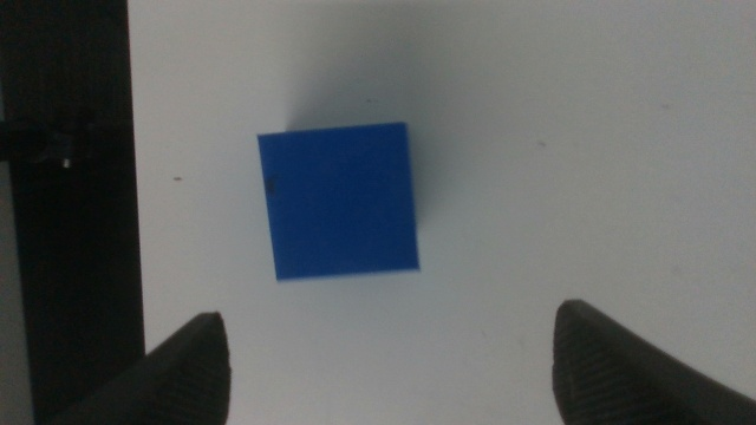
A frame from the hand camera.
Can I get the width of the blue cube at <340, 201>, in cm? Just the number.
4.9
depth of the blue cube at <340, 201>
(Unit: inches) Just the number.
7.0
